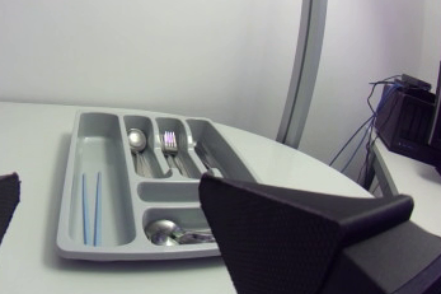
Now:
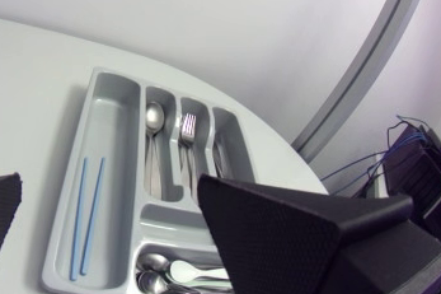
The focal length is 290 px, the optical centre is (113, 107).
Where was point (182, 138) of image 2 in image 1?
[166, 148]
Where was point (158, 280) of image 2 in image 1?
[167, 239]
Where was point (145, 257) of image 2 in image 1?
[153, 225]
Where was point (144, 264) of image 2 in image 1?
[153, 230]
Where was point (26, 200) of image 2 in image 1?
[36, 206]
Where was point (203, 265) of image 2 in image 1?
hidden
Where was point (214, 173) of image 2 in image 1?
[200, 164]
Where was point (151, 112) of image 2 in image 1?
[133, 135]
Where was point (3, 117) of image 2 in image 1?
[7, 159]
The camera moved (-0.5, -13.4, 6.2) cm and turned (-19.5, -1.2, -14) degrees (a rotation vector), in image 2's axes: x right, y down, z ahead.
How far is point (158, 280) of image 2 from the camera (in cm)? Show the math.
In image 1: (167, 239)
Lens distortion: too large to triangulate
Estimated depth ≈ 27.1 cm
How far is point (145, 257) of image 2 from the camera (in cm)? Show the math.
In image 1: (153, 225)
Lens distortion: too large to triangulate
Estimated depth ≈ 29.2 cm
